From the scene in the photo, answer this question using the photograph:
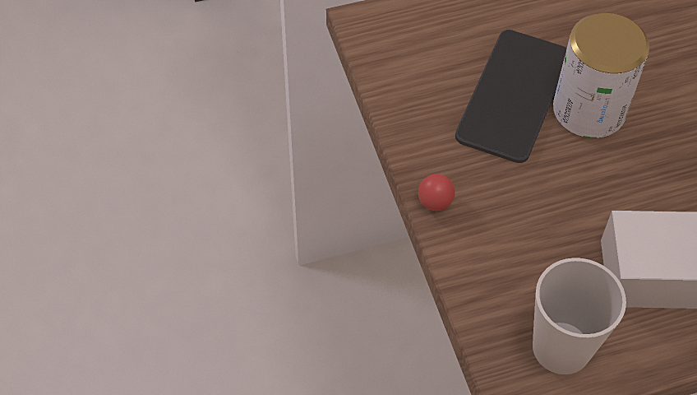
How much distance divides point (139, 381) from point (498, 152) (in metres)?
0.971

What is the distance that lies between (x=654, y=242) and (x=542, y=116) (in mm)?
196

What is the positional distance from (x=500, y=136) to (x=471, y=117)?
1.41 inches

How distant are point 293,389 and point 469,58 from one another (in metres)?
0.851

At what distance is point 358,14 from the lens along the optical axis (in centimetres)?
122.6

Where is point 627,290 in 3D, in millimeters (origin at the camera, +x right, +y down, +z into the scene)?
(247, 82, 1006)

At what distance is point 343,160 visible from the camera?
1775mm

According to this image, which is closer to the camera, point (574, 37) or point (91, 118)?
point (574, 37)

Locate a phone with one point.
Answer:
[512,96]

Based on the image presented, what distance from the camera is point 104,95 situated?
7.240 feet

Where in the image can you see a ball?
[436,192]

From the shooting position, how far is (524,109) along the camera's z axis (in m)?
1.147

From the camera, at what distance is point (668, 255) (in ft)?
3.288

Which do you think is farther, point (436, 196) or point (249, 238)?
point (249, 238)

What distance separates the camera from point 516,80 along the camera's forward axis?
3.831 feet

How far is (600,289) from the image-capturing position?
0.964m

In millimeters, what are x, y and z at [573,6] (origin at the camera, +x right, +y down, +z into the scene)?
(244, -207, 1235)

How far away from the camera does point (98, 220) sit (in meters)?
2.051

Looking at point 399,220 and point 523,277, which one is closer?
point 523,277
